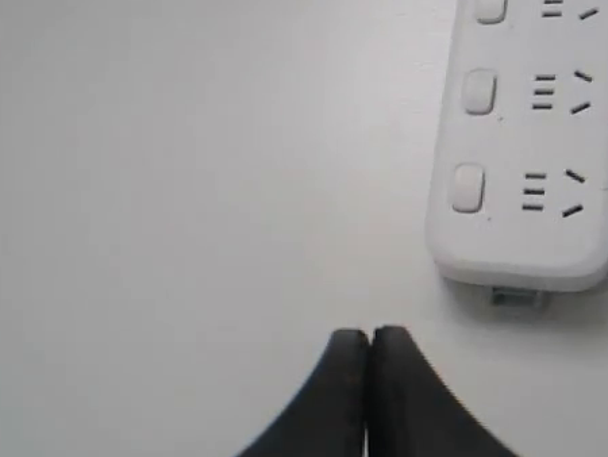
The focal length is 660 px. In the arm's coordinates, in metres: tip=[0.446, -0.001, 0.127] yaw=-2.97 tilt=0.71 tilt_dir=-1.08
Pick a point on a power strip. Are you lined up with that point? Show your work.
Power strip: at (523, 200)
Going straight down, the gripper lands at: (471, 421)
Gap right in the image ≈ 0.026 m
Gap up in the image ≈ 0.079 m
Image right, in the arm's axes = (cos(yaw), sin(yaw)) = (cos(-2.97), sin(-2.97)) = (-0.985, -0.171)
Image up, in the arm's axes = (-sin(yaw), cos(yaw)) = (0.171, -0.985)
Move = gap right × image right + gap up × image up = 0.026 × (-0.985, -0.171) + 0.079 × (0.171, -0.985) = (-0.012, -0.082) m
Target = tip + move = (0.446, -0.001) + (-0.012, -0.082) = (0.434, -0.083) m
Distance to move = √((-0.012)² + (-0.082)²) = 0.083 m
Lined up (within 0.02 m)? 0.083 ≥ 0.02, so no
